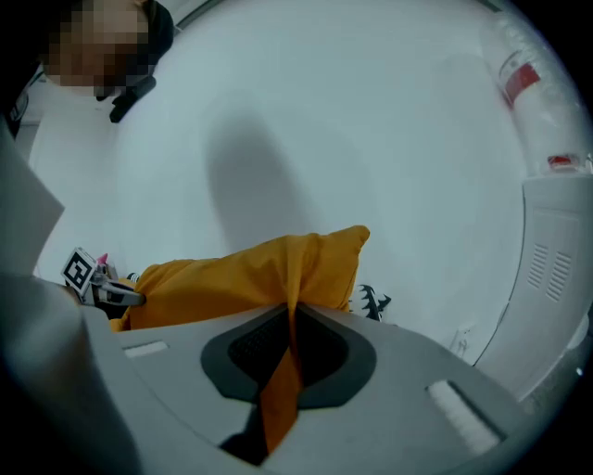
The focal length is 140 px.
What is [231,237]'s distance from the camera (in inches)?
13.24

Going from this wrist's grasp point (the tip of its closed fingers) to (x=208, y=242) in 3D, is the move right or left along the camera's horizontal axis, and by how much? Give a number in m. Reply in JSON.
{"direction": "left", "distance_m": 0.250}

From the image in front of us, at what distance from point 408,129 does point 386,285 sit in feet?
1.056

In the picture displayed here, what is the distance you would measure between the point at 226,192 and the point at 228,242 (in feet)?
0.417

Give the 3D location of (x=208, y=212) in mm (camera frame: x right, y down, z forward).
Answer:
(-246, -62, 346)

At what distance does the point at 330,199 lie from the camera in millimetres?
259

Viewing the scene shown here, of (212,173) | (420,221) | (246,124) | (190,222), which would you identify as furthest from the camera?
(190,222)

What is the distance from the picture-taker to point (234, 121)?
11.07 inches

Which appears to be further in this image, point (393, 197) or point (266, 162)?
point (266, 162)

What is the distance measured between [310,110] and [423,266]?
1.309 ft

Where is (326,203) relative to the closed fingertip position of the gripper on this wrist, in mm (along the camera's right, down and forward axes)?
(63, -114, 155)

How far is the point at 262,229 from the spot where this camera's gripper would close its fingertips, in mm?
224

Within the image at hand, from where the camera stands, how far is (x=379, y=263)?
254mm

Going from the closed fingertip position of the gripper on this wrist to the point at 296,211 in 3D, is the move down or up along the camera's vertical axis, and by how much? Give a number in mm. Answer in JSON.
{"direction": "up", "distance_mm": 102}

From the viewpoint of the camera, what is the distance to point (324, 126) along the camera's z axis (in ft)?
0.770

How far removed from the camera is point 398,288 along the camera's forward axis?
0.249 metres

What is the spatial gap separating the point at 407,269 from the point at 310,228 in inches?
8.56

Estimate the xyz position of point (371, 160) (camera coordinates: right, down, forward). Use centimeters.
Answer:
(13.7, -13.8, 22.6)

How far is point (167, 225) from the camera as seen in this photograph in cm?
42.1

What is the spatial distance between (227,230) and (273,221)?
5.30 inches

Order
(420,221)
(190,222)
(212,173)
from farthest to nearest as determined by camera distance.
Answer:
(190,222), (212,173), (420,221)

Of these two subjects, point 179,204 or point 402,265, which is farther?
point 179,204

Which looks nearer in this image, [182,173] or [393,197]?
[393,197]

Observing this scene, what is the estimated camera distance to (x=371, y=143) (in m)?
0.219

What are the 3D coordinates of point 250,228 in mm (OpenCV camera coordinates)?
(-108, -15, 316)

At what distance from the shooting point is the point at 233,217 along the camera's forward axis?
0.324 meters

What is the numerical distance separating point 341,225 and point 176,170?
0.544 meters
